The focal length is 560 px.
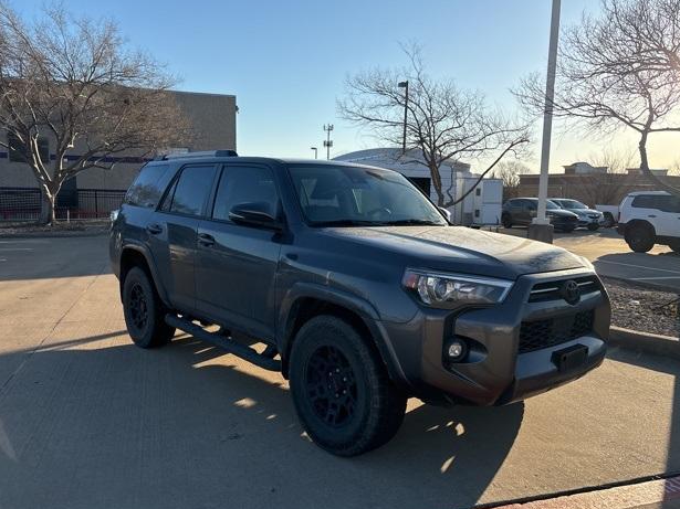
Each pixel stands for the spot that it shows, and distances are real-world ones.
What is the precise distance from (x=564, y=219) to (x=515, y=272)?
24128mm

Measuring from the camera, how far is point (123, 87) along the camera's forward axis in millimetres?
19544

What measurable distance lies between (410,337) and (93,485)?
1.97 meters

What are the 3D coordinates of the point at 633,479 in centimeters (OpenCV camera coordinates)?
(177, 137, 338)

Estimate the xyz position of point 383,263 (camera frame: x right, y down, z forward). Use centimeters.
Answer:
(25, 5, 321)

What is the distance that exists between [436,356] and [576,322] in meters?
1.09

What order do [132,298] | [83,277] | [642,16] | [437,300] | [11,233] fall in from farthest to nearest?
[11,233], [83,277], [642,16], [132,298], [437,300]

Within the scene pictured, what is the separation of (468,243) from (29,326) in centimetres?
550

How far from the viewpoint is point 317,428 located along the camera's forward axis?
3.61m

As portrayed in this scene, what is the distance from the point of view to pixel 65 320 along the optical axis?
6.90m

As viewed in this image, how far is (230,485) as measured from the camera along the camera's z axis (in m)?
3.17

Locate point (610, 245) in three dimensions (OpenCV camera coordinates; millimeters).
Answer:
(9545, -313, 19665)

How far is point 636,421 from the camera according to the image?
4212 mm

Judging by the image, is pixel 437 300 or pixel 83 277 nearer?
pixel 437 300

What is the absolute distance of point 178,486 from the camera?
3.14 m

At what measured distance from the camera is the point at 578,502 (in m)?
3.10

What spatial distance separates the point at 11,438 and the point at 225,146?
93.8 feet

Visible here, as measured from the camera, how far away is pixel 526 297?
304 cm

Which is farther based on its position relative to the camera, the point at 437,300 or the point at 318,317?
the point at 318,317

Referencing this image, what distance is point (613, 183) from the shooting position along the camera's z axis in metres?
41.9

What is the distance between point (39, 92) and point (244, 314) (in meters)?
16.9

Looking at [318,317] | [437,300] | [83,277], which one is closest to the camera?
[437,300]

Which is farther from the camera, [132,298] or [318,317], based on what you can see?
[132,298]
